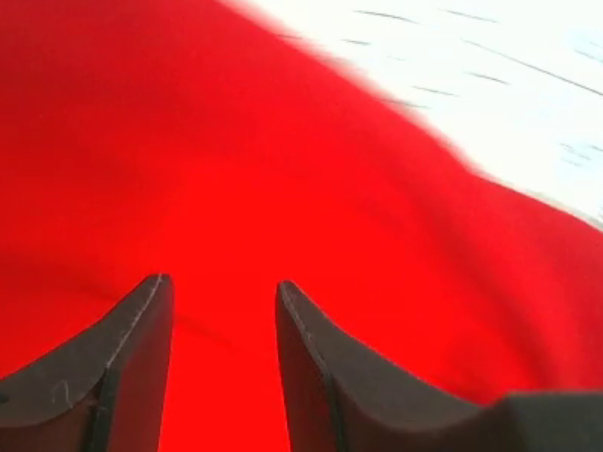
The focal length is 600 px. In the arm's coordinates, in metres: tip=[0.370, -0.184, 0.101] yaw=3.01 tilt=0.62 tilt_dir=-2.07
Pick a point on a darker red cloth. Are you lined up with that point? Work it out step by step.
Darker red cloth: pixel (12, 121)
Where the gripper would land, going straight down: (170, 212)
Offset right in the picture: about -0.053 m
Offset up in the picture: about 0.033 m
Picture right, in the arm's axes = (cos(yaw), sin(yaw)) = (cos(3.01), sin(3.01)) = (-0.991, 0.131)
Picture up, in the arm's axes = (-sin(yaw), cos(yaw)) = (-0.131, -0.991)
Move = offset right * picture right + offset up * picture up = -0.053 * (-0.991, 0.131) + 0.033 * (-0.131, -0.991) = (0.048, -0.040) m
New position = tip + move = (0.370, -0.184) + (0.048, -0.040) = (0.418, -0.224) m
Distance to move = sqrt(0.048^2 + (-0.040)^2) = 0.062 m
Lined up (within 0.02 m)? 0.062 >= 0.02, so no
